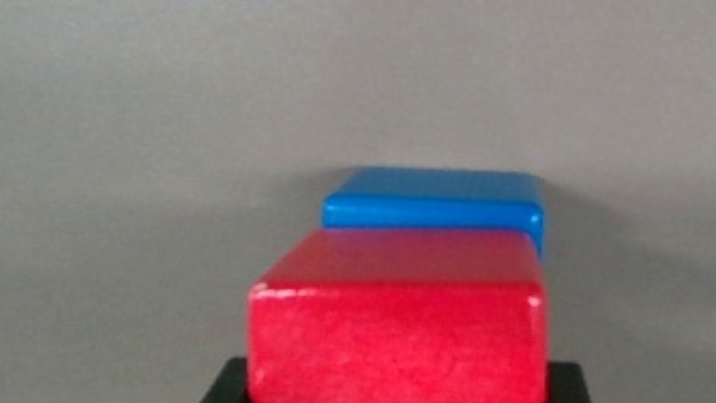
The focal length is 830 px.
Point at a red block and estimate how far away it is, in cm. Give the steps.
Position in the image: (399, 350)
Edge pixels: (251, 397), (545, 397)
Apparent size = 545 - 251 = 294 px
True size ≈ 5.0 cm
Distance from the camera = focal length * true size / apparent size = 830 * 5.0 / 294 = 14.1 cm
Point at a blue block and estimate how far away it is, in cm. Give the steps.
Position in the image: (380, 198)
Edge pixels: (337, 190), (544, 215)
Apparent size = sqrt((544 - 337)^2 + (215 - 190)^2) = 209 px
True size ≈ 4.9 cm
Distance from the camera = focal length * true size / apparent size = 830 * 4.9 / 209 = 19.5 cm
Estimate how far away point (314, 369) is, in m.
0.141
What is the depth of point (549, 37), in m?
0.227
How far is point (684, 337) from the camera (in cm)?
23.2
